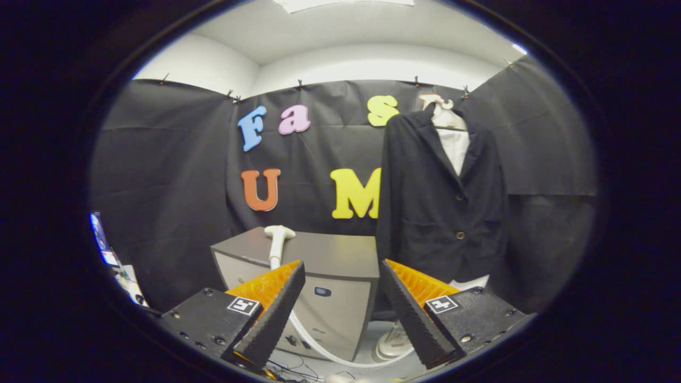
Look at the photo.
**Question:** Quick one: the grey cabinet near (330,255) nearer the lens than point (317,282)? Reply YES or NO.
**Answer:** NO.

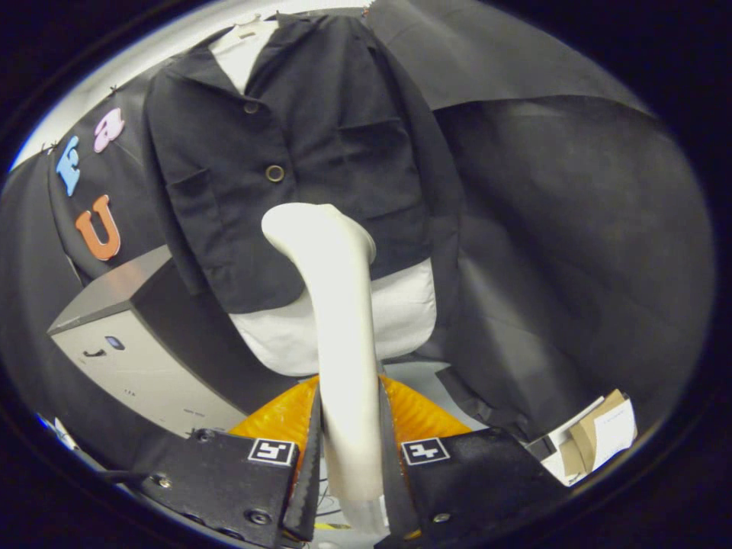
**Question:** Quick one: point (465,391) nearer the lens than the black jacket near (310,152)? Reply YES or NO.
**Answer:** NO.

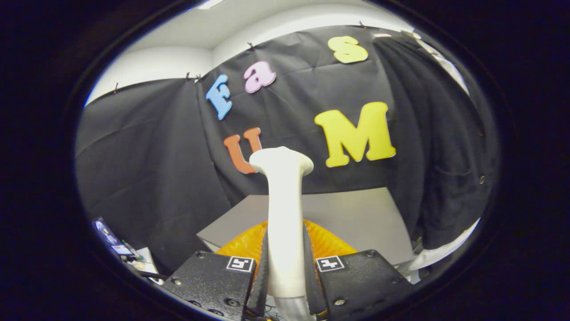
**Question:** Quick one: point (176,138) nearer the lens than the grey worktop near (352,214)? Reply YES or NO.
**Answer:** NO.

